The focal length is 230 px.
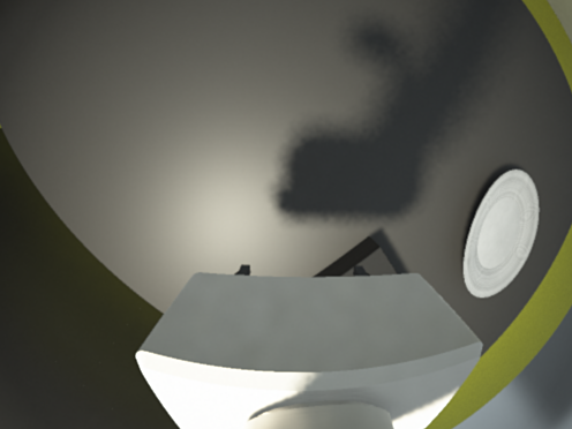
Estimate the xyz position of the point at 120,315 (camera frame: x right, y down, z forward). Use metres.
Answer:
(-0.481, 0.291, 0.508)

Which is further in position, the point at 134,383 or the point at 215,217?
the point at 134,383

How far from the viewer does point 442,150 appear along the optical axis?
21.5 cm

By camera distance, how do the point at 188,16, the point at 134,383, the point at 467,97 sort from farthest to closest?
the point at 134,383 > the point at 467,97 > the point at 188,16

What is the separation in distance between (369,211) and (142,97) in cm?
27.6

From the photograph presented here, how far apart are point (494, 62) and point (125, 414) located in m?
0.93

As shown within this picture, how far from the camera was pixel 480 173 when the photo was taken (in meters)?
0.22

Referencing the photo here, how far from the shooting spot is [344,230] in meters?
0.24

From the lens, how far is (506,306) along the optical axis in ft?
0.94

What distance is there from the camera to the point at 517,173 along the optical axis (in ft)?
0.66

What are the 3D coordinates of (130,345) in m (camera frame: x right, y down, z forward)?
(-0.421, 0.353, 0.459)

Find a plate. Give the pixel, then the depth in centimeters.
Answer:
(501, 234), 24.0 centimeters

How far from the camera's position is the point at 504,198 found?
0.23 metres

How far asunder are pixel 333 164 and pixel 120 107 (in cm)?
24.7

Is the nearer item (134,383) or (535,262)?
(535,262)

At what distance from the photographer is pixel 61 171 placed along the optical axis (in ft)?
0.70

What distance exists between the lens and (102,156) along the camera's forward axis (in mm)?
211

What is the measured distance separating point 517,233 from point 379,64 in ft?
1.11
